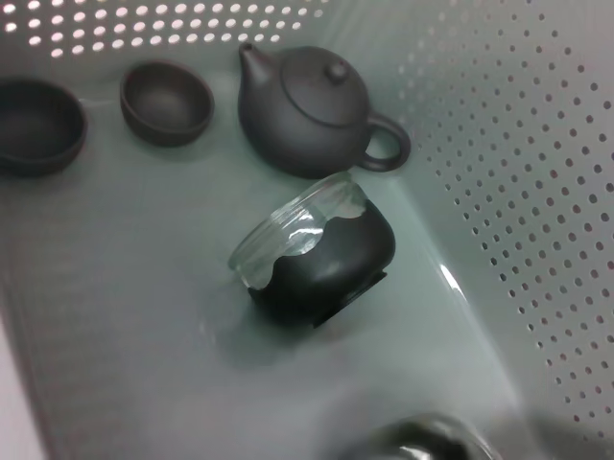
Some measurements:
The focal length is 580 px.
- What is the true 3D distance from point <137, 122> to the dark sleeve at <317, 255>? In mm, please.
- about 126 millimeters
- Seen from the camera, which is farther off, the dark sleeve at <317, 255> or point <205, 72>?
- point <205, 72>
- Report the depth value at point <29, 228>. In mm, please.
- about 273 millimeters
